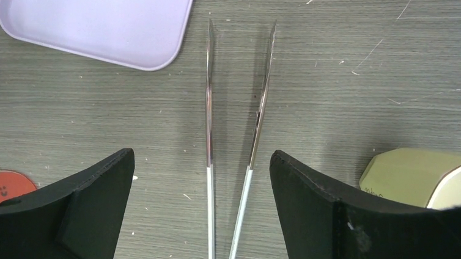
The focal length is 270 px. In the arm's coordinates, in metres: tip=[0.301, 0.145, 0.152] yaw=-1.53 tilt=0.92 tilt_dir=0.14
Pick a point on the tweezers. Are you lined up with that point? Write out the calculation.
Tweezers: at (259, 115)
Going straight down, the gripper lands at: (218, 145)
Offset right in the image ≈ 0.043 m
Offset up in the image ≈ 0.031 m
Image right, in the arm's axes = (cos(yaw), sin(yaw)) = (cos(-1.53), sin(-1.53)) = (0.041, -0.999)
Image up, in the arm's axes = (-sin(yaw), cos(yaw)) = (0.999, 0.041)
Move = offset right × image right + offset up × image up = 0.043 × (0.041, -0.999) + 0.031 × (0.999, 0.041) = (0.033, -0.042) m
New position = tip + move = (0.301, 0.145) + (0.033, -0.042) = (0.334, 0.103) m
Distance to move = √(0.033² + (-0.042)²) = 0.053 m
Lined up (within 0.02 m)? 0.053 ≥ 0.02, so no
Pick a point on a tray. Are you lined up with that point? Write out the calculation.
Tray: at (110, 18)
Going straight down, the gripper lands at: (218, 145)
Offset right in the image ≈ -0.120 m
Offset up in the image ≈ 0.144 m
Image right, in the arm's axes = (cos(yaw), sin(yaw)) = (cos(-1.53), sin(-1.53)) = (0.041, -0.999)
Image up, in the arm's axes = (-sin(yaw), cos(yaw)) = (0.999, 0.041)
Move = offset right × image right + offset up × image up = -0.120 × (0.041, -0.999) + 0.144 × (0.999, 0.041) = (0.139, 0.126) m
New position = tip + move = (0.301, 0.145) + (0.139, 0.126) = (0.440, 0.271) m
Distance to move = √(0.139² + 0.126²) = 0.188 m
Lined up (within 0.02 m)? 0.188 ≥ 0.02, so no
